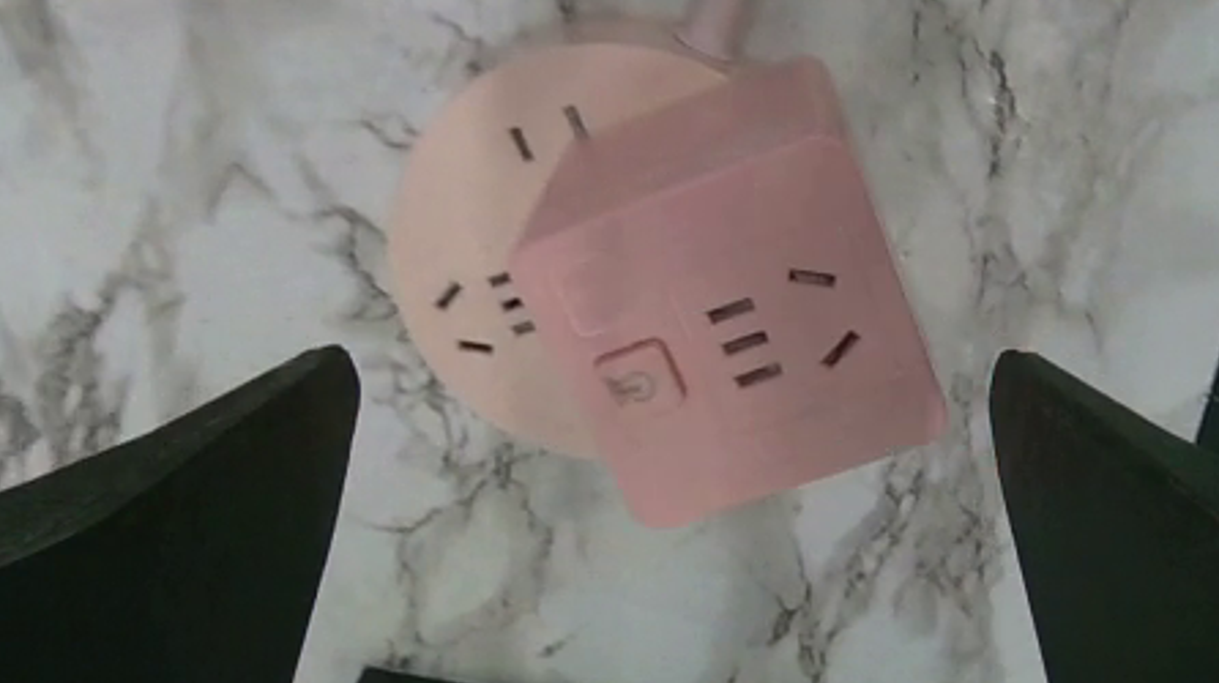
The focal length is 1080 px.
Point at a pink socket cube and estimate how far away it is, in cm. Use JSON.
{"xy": [701, 266], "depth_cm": 17.4}
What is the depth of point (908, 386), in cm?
17.9
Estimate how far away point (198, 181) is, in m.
0.264
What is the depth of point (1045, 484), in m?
0.125
